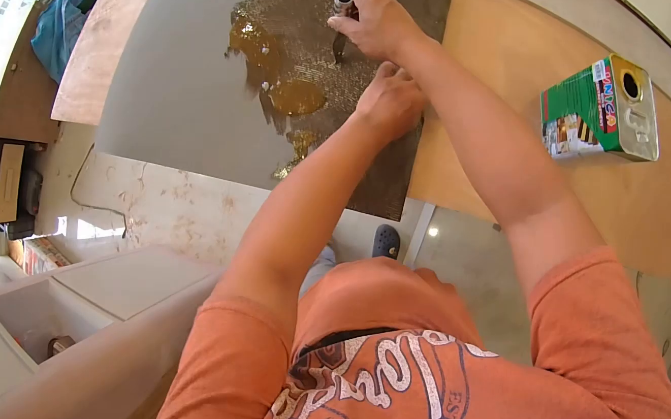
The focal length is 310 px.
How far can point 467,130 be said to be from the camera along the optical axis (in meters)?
0.269

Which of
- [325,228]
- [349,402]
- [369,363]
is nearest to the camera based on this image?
[349,402]

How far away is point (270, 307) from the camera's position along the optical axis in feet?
0.791

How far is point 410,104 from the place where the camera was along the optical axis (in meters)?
0.389

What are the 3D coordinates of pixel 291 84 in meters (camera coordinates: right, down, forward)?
(-0.082, -0.220, 0.521)

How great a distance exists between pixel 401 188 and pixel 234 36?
436 mm

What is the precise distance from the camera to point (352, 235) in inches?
51.57

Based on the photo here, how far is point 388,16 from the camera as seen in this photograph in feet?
0.973

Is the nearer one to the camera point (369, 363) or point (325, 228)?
point (369, 363)

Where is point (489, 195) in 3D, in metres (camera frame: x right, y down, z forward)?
(0.145, -0.015, 0.272)

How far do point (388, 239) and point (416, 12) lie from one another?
0.906 metres

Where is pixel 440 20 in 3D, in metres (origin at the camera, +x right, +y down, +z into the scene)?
(0.189, -0.369, 0.499)

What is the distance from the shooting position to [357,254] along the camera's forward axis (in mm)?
1234

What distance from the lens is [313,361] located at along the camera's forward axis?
0.990 ft

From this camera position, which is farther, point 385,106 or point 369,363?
point 385,106

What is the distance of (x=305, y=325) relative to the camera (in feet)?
1.284

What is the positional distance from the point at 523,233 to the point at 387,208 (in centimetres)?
29.4

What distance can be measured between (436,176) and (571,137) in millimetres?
266

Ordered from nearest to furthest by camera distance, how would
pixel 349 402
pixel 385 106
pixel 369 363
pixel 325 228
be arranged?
pixel 349 402
pixel 369 363
pixel 325 228
pixel 385 106

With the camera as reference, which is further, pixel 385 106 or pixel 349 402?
pixel 385 106

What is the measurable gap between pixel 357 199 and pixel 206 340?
1.199 ft

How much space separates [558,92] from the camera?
44.1cm

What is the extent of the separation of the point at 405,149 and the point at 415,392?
1.221ft
